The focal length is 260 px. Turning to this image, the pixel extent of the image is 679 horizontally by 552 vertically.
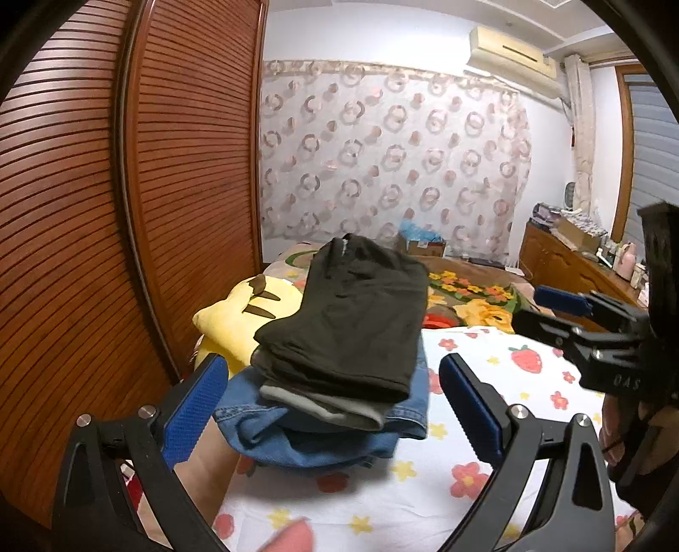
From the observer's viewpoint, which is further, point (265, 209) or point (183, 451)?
point (265, 209)

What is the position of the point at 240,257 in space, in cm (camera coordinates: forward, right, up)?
(108.5, -39.5, 12.0)

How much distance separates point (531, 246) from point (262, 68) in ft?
7.402

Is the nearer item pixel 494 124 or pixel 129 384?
pixel 129 384

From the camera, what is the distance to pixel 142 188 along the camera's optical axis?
0.483 m

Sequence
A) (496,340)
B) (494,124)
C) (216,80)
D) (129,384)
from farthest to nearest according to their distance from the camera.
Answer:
(494,124), (216,80), (129,384), (496,340)

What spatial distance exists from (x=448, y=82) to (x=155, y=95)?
2.016 metres

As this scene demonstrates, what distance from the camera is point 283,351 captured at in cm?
21.1

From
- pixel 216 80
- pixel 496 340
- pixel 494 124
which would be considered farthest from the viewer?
pixel 494 124

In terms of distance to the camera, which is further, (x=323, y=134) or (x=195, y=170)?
(x=323, y=134)

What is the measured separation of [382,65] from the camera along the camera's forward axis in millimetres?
1475

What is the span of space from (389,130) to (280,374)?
6.609 feet

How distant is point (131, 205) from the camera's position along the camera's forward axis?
17.69 inches

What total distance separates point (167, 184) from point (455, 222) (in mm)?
1973

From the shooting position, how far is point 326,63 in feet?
5.043

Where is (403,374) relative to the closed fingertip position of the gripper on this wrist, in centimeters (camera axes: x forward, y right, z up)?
(6.0, 5.6, -3.5)

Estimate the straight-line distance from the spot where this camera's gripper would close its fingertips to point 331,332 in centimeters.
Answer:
11.3

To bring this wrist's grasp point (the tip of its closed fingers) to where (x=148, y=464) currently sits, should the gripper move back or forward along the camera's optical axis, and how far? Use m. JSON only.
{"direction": "back", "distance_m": 0.088}

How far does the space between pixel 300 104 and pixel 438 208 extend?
138.6 centimetres

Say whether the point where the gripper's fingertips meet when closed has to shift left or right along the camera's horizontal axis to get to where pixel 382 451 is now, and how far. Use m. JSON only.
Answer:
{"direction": "right", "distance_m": 0.045}

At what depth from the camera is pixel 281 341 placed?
22.1 centimetres

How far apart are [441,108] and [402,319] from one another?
2045 mm

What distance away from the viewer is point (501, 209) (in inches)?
69.82

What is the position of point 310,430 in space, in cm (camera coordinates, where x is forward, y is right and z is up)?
(19.9, -1.8, -12.5)

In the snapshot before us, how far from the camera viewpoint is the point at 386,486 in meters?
0.220

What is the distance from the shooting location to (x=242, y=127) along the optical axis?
911 mm

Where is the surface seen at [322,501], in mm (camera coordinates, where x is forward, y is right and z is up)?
(204, -10, -226)
